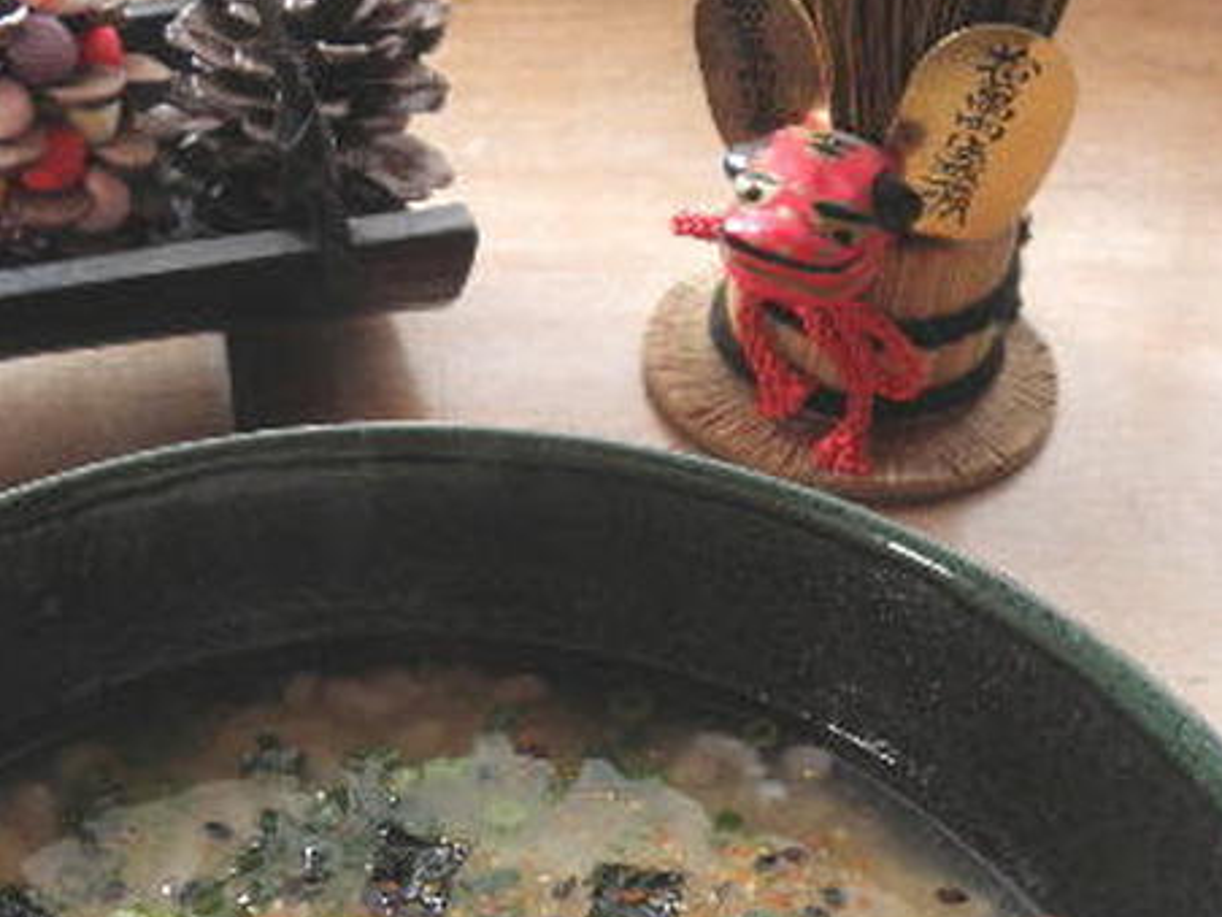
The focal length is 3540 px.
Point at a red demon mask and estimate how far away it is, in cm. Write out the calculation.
Position in the image: (812, 212)
Opposite edges: (723, 220), (920, 204)
Apparent size = √((920 - 723)² + (220 - 204)²) = 198 px
Real size ≈ 2.8 cm
Distance from the camera = focal length × real size / apparent size = 3540 × 2.8 / 198 = 50.1 cm
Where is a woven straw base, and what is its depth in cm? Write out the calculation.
Position in the image: (893, 444)
Opposite edges: (650, 380), (1039, 444)
Apparent size = √((1039 - 650)² + (444 - 380)²) = 394 px
Real size ≈ 5.9 cm
Distance from the camera = focal length × real size / apparent size = 3540 × 5.9 / 394 = 53.0 cm
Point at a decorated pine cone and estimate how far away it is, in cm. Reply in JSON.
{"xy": [1, 98], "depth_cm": 51.4}
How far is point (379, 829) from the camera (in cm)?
46.1
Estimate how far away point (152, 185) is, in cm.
53.1
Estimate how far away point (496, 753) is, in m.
0.469
